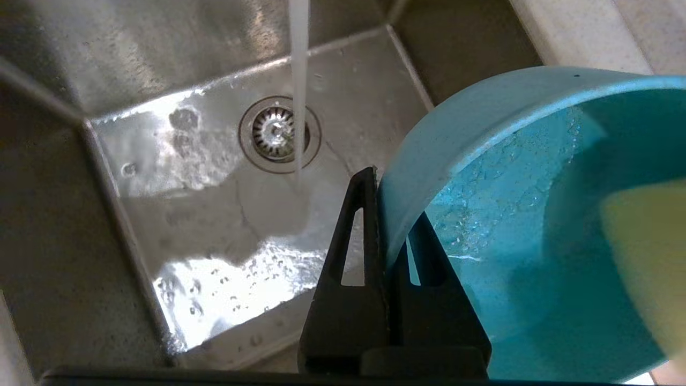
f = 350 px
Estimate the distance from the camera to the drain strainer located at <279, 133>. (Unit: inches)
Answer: 19.9
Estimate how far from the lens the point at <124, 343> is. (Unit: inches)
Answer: 14.3
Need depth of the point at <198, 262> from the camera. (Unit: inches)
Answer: 18.1
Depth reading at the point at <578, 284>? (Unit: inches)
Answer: 6.2
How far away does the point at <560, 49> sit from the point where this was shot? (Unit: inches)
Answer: 11.8
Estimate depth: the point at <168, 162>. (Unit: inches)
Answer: 18.8
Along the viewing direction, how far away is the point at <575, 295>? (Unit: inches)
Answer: 6.1
